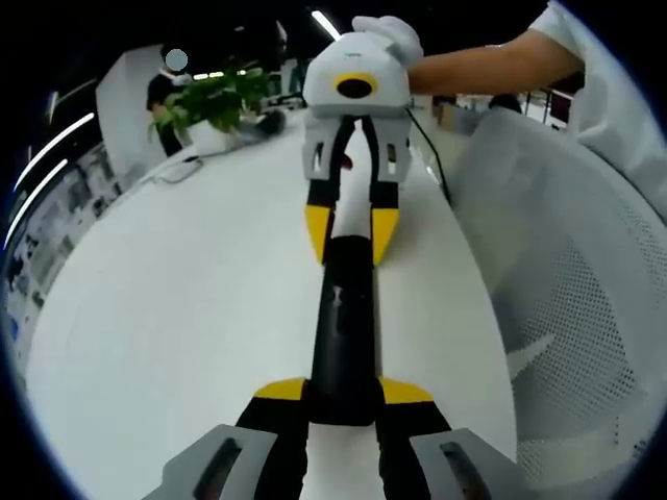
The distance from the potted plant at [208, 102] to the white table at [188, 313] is 56.9 centimetres.
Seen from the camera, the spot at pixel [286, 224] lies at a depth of 24.2 centimetres.
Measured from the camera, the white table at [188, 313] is 16.2 centimetres away.
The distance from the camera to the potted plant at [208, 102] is 37.2 centimetres.
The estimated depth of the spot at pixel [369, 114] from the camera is 15.1 centimetres.
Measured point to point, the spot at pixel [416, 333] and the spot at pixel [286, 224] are 18.0 centimetres apart.
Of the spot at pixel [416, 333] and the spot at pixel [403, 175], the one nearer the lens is the spot at pixel [416, 333].
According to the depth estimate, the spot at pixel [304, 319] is 15.9 centimetres from the camera.
